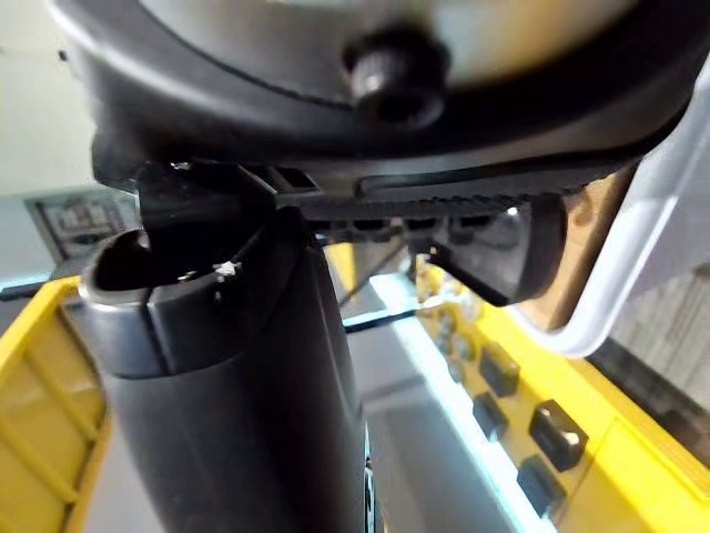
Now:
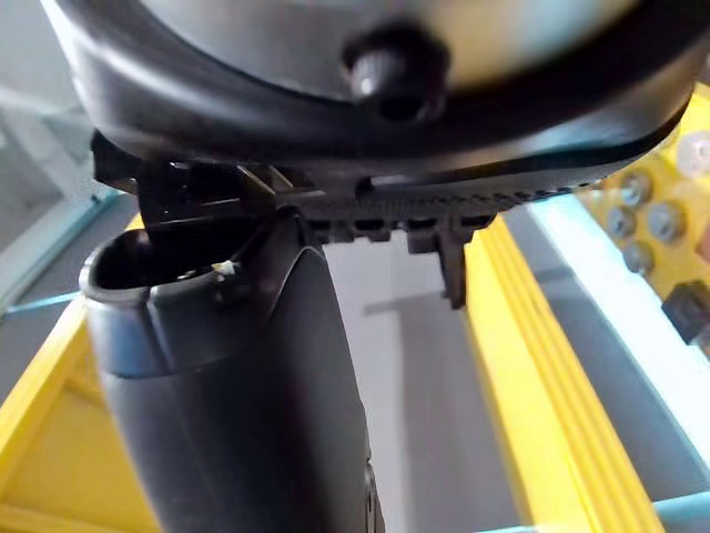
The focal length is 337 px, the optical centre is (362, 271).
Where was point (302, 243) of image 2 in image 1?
on the gripper
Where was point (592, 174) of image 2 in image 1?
on the gripper
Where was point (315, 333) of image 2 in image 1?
on the gripper
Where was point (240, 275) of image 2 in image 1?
on the gripper
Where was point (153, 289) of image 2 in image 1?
on the gripper
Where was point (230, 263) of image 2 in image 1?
on the gripper
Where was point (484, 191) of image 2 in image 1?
on the gripper
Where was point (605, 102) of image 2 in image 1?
on the gripper
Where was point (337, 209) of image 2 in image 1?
on the gripper
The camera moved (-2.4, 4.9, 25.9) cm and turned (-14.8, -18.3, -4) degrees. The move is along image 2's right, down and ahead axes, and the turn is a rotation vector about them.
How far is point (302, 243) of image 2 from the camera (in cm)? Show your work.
In image 1: it moves with the camera, so can't triangulate
Depth by eye ≈ 7.2 cm
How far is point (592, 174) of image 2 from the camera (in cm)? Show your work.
In image 1: it moves with the camera, so can't triangulate
Depth by eye ≈ 7.0 cm
